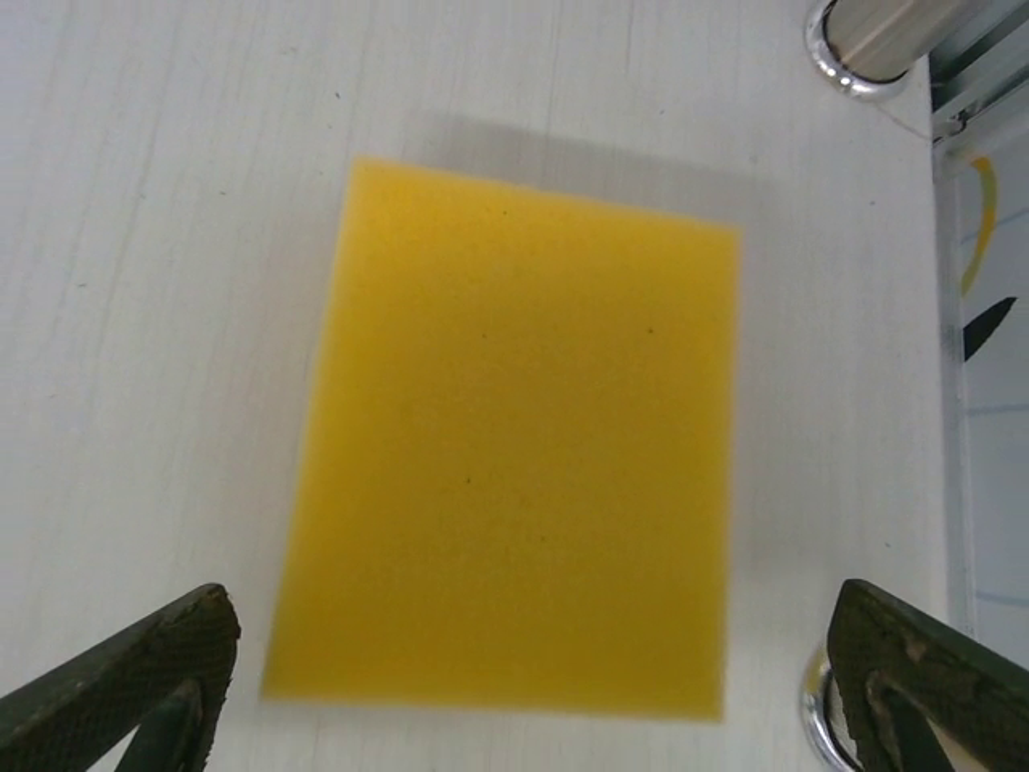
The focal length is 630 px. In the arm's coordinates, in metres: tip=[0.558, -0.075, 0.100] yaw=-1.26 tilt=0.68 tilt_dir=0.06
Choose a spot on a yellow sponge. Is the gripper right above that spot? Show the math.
Yellow sponge: at (515, 443)
Going straight down, the gripper lands at: (528, 612)
Error right in the picture ~ -0.002 m
Error up in the picture ~ 0.026 m
Picture right, in the arm's axes = (cos(yaw), sin(yaw)) = (cos(-1.26), sin(-1.26)) = (0.306, -0.952)
Picture up, in the arm's axes = (-sin(yaw), cos(yaw)) = (0.952, 0.306)
Move = error right * picture right + error up * picture up = -0.002 * (0.306, -0.952) + 0.026 * (0.952, 0.306) = (0.024, 0.010) m
Target = tip + move = (0.558, -0.075) + (0.024, 0.010) = (0.582, -0.065) m
Length of the move = sqrt(0.024**2 + 0.010**2) = 0.026 m
Lined up (within 0.02 m)? 0.026 >= 0.02, so no
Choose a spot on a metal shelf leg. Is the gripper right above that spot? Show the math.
Metal shelf leg: at (877, 41)
Going straight down, the gripper lands at: (528, 612)
Error right in the picture ~ 0.088 m
Error up in the picture ~ 0.127 m
Picture right, in the arm's axes = (cos(yaw), sin(yaw)) = (cos(-1.26), sin(-1.26)) = (0.306, -0.952)
Picture up, in the arm's axes = (-sin(yaw), cos(yaw)) = (0.952, 0.306)
Move = error right * picture right + error up * picture up = 0.088 * (0.306, -0.952) + 0.127 * (0.952, 0.306) = (0.148, -0.045) m
Target = tip + move = (0.558, -0.075) + (0.148, -0.045) = (0.706, -0.120) m
Length of the move = sqrt(0.148**2 + (-0.045)**2) = 0.155 m
Lined up (within 0.02 m)? 0.155 >= 0.02, so no
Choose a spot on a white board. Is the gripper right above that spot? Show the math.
White board: at (161, 242)
Going straight down, the gripper lands at: (528, 612)
Error right in the picture ~ -0.069 m
Error up in the picture ~ 0.067 m
Picture right, in the arm's axes = (cos(yaw), sin(yaw)) = (cos(-1.26), sin(-1.26)) = (0.306, -0.952)
Picture up, in the arm's axes = (-sin(yaw), cos(yaw)) = (0.952, 0.306)
Move = error right * picture right + error up * picture up = -0.069 * (0.306, -0.952) + 0.067 * (0.952, 0.306) = (0.043, 0.086) m
Target = tip + move = (0.558, -0.075) + (0.043, 0.086) = (0.601, 0.011) m
Length of the move = sqrt(0.043**2 + 0.086**2) = 0.096 m
Lined up (within 0.02 m)? 0.096 >= 0.02, so no
